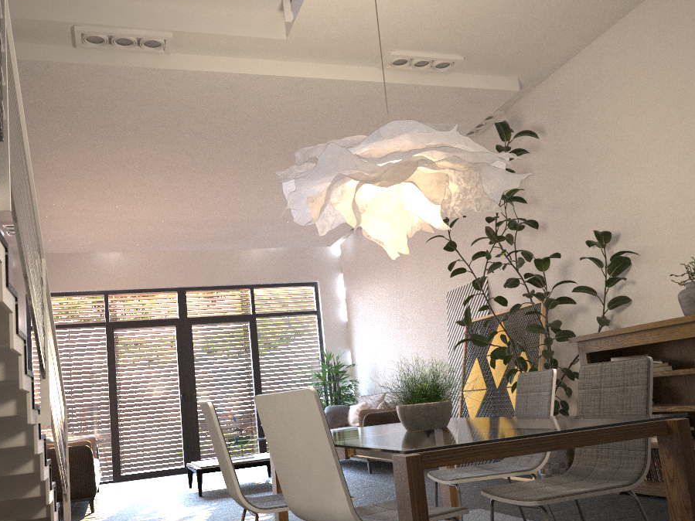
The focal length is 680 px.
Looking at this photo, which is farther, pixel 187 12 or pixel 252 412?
pixel 252 412

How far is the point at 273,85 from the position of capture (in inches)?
220

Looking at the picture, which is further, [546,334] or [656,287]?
[546,334]

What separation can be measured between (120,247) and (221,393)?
2770mm

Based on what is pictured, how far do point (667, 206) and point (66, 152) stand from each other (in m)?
5.23

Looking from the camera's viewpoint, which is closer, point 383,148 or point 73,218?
point 383,148

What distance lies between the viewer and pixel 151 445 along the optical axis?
10384mm

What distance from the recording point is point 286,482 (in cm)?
235

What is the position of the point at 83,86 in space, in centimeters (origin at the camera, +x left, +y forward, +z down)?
(202, 531, -132)

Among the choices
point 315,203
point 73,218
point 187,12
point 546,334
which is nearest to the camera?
point 315,203

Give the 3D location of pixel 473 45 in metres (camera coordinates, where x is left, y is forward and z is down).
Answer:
(-1.01, 5.56, -1.71)

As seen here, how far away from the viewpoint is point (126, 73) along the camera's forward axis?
17.0 ft

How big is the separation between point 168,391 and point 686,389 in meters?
7.93

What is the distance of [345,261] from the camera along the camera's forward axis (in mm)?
11680

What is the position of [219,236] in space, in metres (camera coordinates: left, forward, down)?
(1.87, 10.09, -0.35)

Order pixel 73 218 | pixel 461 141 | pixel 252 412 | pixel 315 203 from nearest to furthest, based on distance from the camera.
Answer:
pixel 461 141, pixel 315 203, pixel 73 218, pixel 252 412

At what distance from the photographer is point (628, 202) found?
17.4ft

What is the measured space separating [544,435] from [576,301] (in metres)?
4.17

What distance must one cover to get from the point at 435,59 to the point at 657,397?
314cm

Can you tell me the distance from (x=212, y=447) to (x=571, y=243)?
695cm

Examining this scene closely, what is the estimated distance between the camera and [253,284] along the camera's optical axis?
11.3 m

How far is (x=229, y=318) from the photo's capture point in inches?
438

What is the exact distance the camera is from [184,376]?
10.7 m
